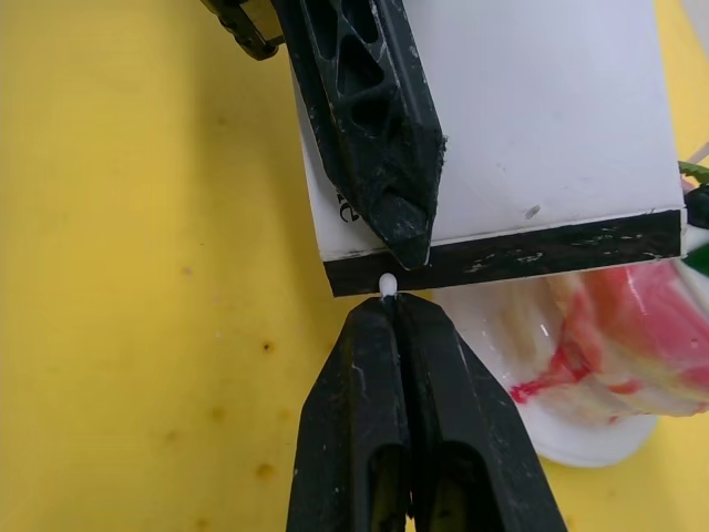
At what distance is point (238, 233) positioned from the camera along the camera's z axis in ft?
0.512

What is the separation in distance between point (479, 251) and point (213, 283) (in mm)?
88

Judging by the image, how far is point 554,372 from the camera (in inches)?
6.04

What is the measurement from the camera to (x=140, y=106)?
0.160 meters

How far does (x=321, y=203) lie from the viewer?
10.7 centimetres

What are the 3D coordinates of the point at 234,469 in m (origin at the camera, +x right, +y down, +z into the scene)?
(-0.035, 0.059, 0.130)

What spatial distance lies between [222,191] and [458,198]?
0.305 ft

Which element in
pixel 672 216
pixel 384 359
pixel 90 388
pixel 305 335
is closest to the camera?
pixel 384 359

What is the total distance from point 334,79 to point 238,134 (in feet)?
0.303

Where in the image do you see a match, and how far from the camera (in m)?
(387, 284), 0.109 m

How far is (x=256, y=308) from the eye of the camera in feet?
0.488

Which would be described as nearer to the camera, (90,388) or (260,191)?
(90,388)

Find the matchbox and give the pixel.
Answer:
(521, 133)

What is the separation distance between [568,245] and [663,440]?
0.539 feet

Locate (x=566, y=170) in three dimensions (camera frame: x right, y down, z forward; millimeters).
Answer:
(50, -24, 101)

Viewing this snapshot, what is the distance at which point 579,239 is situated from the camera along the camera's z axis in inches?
4.07

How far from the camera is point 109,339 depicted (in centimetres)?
12.8

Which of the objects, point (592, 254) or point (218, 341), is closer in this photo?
point (592, 254)

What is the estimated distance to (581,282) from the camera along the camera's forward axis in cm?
13.3
